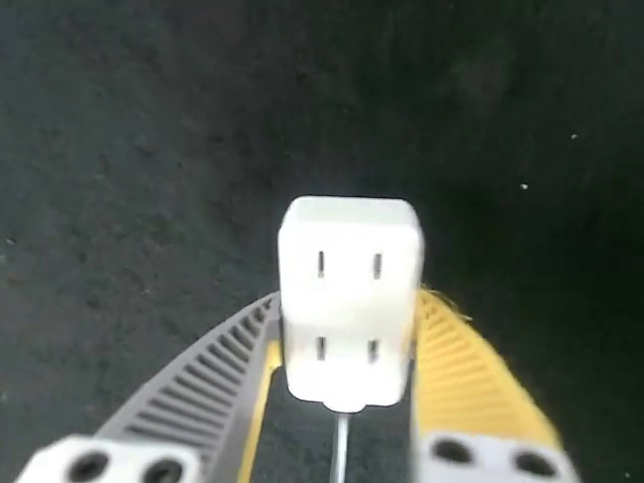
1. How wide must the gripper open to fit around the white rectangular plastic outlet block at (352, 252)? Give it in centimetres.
3.2
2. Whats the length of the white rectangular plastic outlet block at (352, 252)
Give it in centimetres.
5.6
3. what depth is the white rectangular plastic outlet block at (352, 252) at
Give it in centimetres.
10.4
